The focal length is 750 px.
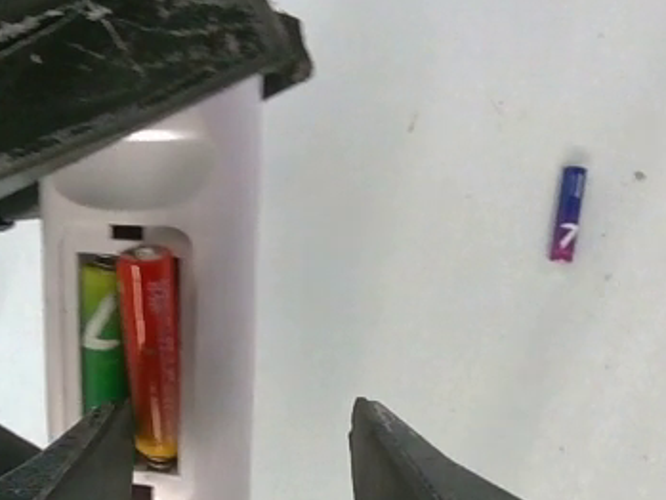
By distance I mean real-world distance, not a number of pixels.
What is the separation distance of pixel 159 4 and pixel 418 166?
0.255 m

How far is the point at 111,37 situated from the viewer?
0.422 feet

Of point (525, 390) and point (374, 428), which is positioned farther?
point (525, 390)

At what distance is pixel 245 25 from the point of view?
0.127 m

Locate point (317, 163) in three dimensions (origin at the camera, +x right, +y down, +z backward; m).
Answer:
(-0.009, -0.043, -0.383)

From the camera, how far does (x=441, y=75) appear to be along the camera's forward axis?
0.377 meters

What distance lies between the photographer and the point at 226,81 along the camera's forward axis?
0.422 feet

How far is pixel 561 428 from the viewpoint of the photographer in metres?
0.343

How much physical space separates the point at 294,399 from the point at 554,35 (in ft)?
0.690

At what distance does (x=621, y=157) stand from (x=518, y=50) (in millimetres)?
69

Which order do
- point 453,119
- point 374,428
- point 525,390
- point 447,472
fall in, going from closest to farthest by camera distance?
1. point 447,472
2. point 374,428
3. point 525,390
4. point 453,119

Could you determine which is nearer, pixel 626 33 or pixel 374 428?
pixel 374 428

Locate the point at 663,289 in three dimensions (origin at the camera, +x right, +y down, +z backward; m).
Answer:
(0.144, 0.018, -0.344)

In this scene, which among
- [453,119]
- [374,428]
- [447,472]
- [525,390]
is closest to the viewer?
[447,472]

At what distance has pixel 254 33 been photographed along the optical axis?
12.7 centimetres

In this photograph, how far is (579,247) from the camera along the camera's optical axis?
1.160ft

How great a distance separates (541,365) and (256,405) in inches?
5.40

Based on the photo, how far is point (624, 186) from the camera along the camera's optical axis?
0.354 m

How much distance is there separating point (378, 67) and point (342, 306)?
11.9 centimetres

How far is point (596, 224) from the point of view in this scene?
354 mm

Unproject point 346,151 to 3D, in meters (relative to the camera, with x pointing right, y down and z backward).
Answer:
(0.006, -0.048, -0.381)

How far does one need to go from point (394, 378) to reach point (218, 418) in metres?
0.219

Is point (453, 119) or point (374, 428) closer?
point (374, 428)
